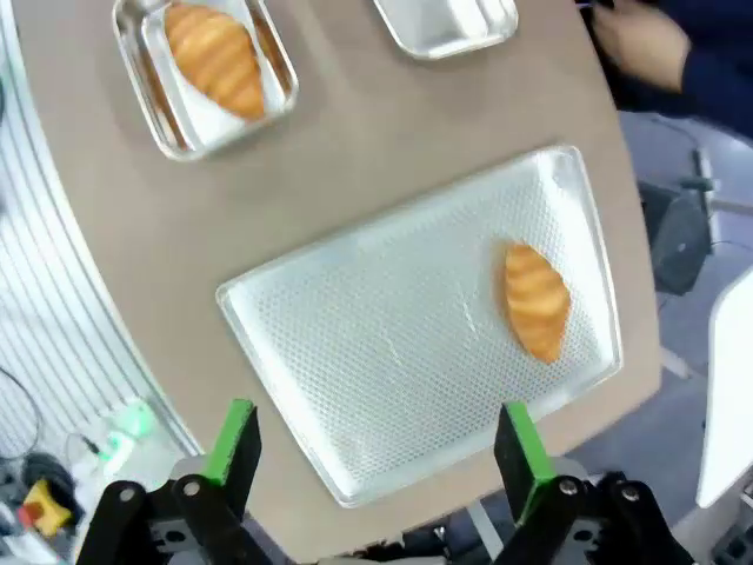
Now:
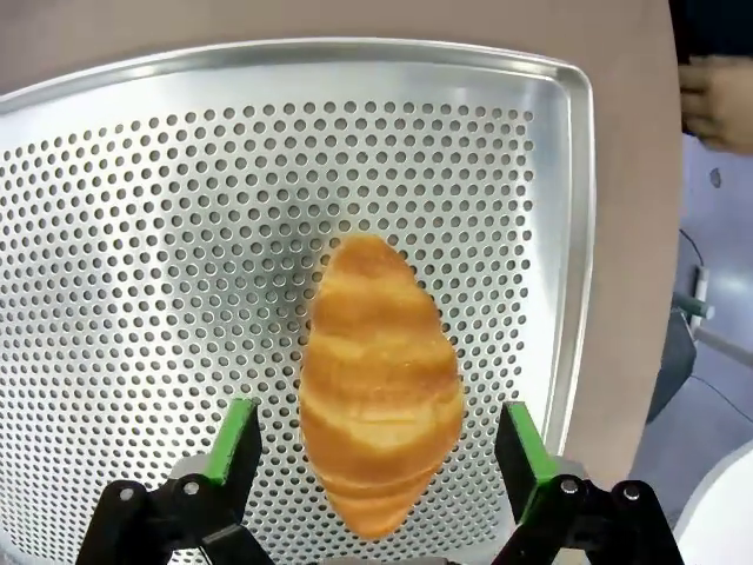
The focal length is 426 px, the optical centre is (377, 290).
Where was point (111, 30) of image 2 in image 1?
[379, 188]
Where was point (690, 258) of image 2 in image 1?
[686, 144]
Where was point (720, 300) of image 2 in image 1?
[727, 169]
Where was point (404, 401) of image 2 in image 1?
[547, 293]
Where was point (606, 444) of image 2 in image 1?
[634, 296]
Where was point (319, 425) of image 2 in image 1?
[522, 312]
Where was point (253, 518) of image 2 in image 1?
[492, 380]
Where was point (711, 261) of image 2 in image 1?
[705, 141]
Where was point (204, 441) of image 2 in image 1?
[467, 348]
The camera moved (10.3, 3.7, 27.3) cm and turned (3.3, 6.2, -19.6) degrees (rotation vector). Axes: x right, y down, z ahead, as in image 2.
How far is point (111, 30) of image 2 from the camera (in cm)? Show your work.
Same point in image 1: (379, 188)
Lens distortion: too large to triangulate
Depth by eye ~ 13.3 cm
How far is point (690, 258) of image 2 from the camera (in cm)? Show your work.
Same point in image 1: (686, 144)
Lens distortion: too large to triangulate
Depth by eye ~ 132.5 cm
